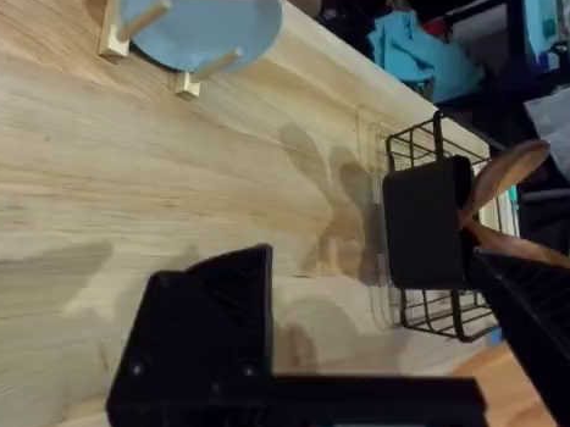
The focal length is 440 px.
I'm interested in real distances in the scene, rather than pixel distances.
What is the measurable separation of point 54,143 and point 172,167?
0.308ft

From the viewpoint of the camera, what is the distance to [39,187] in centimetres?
27.9

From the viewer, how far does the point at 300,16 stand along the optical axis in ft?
1.755

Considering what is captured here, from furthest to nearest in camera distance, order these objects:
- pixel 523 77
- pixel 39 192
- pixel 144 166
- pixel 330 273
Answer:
pixel 523 77, pixel 330 273, pixel 144 166, pixel 39 192

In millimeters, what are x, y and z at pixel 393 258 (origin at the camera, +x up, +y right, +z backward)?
(-54, 131, -541)

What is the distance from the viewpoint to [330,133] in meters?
0.549

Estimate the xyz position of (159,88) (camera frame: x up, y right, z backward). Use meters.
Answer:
(0.102, -0.103, -0.361)

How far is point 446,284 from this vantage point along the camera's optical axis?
49.9 centimetres

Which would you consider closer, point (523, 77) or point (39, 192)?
point (39, 192)

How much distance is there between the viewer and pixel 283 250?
453 mm

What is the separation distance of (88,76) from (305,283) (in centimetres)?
28.4

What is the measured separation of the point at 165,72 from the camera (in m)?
0.368

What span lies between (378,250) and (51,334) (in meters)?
0.427

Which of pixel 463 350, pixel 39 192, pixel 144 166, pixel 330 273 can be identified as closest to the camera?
pixel 39 192

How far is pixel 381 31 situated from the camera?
2.167 meters

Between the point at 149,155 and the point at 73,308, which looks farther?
the point at 149,155

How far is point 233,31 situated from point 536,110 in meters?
1.743

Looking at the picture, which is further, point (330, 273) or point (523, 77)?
point (523, 77)

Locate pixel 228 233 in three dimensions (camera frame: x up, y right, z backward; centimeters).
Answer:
(-1.8, -5.1, -39.8)

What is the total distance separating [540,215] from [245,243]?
7.627ft

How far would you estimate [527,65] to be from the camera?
1.629 m

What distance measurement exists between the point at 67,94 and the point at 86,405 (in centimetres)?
20.8

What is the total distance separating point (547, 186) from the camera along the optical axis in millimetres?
2298
